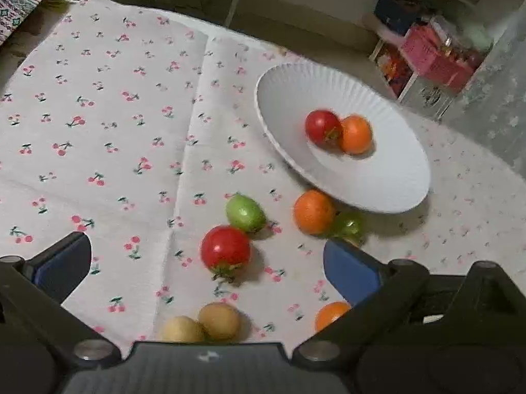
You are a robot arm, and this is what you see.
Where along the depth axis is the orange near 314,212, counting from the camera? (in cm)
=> About 30.4 centimeters
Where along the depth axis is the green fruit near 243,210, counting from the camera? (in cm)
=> About 29.2 centimeters
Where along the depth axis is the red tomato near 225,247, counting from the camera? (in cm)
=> About 25.5 centimeters
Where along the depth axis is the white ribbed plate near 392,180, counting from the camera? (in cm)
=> About 36.6 centimeters
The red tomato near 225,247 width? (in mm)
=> About 34 millimeters
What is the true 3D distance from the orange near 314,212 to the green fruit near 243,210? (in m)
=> About 0.062 meters
